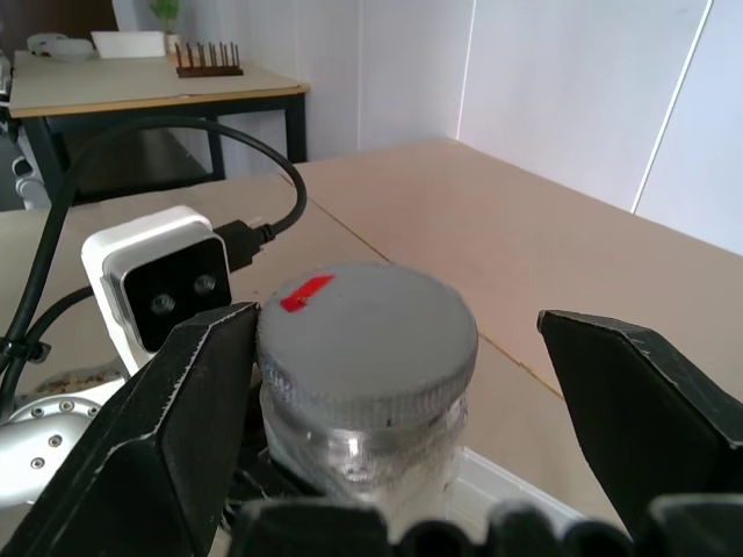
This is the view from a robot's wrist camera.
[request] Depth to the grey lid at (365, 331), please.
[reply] approx. 0.094 m
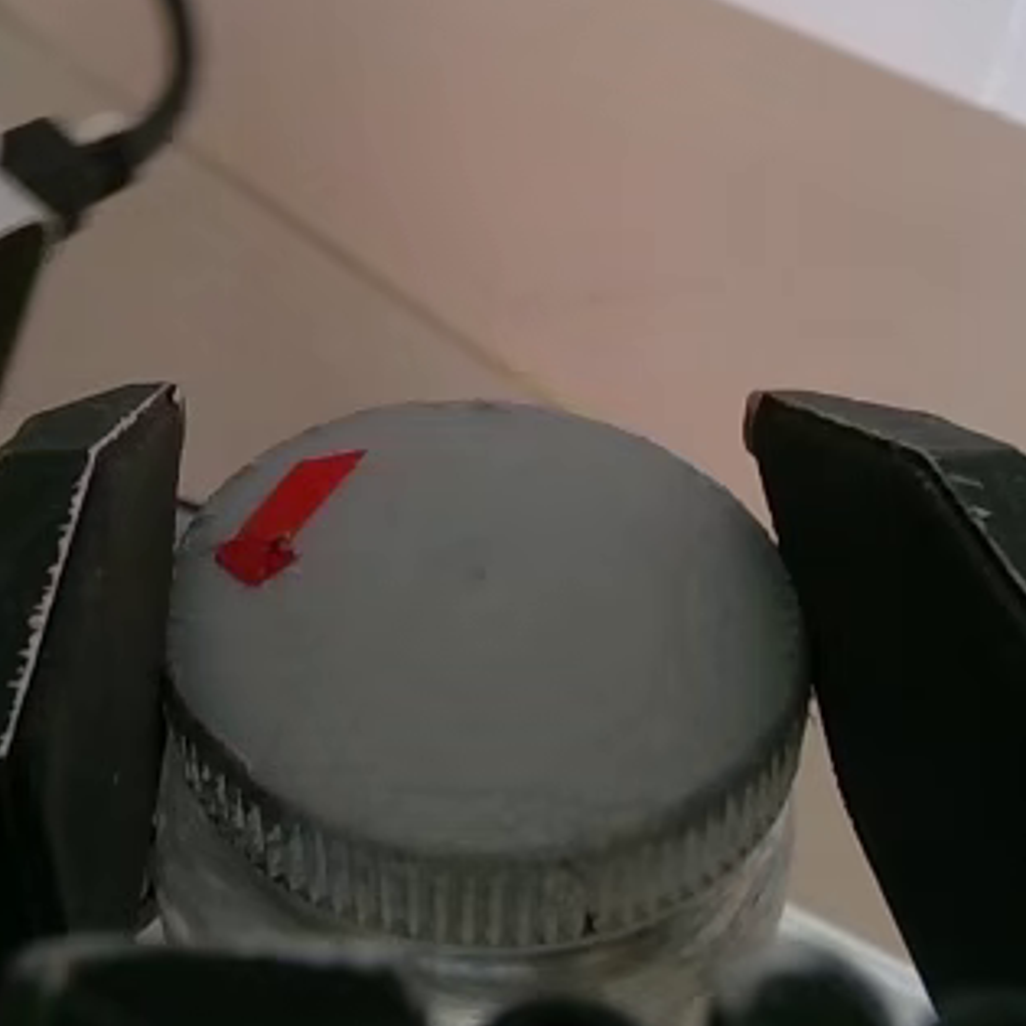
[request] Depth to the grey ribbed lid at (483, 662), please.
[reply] approx. 0.085 m
